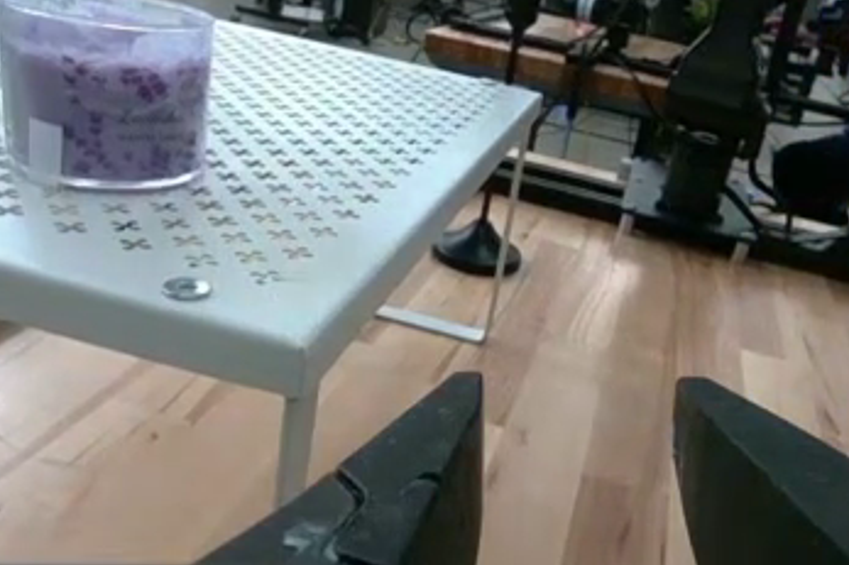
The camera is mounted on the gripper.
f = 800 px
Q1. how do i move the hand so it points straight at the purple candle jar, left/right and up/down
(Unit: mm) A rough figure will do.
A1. 114 mm left, 43 mm up.

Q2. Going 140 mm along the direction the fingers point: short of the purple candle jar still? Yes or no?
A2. No.

